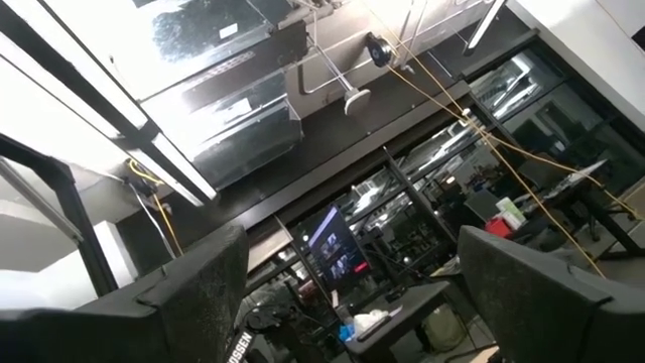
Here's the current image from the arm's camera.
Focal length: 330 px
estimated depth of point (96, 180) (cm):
312.9
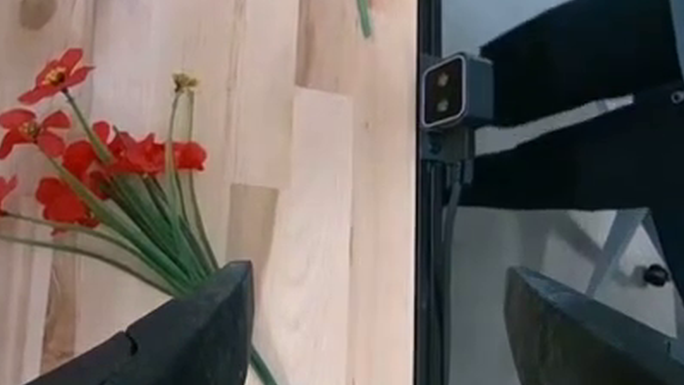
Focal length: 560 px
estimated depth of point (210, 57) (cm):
34.8
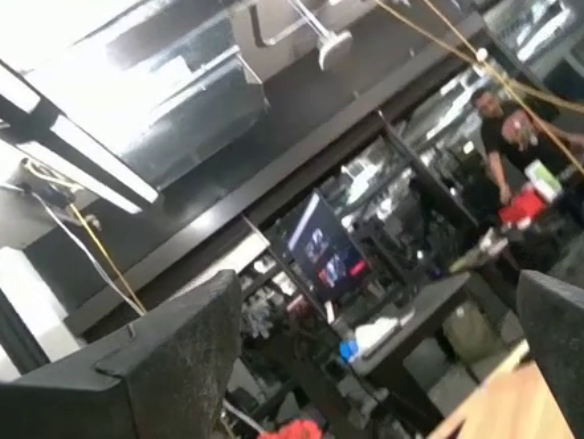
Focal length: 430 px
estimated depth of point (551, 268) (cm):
338.7
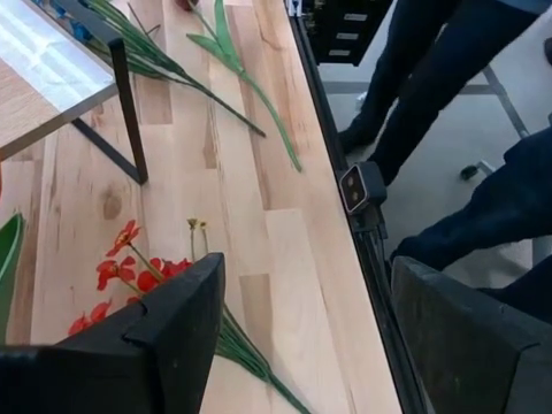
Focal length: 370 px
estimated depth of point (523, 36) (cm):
230.1
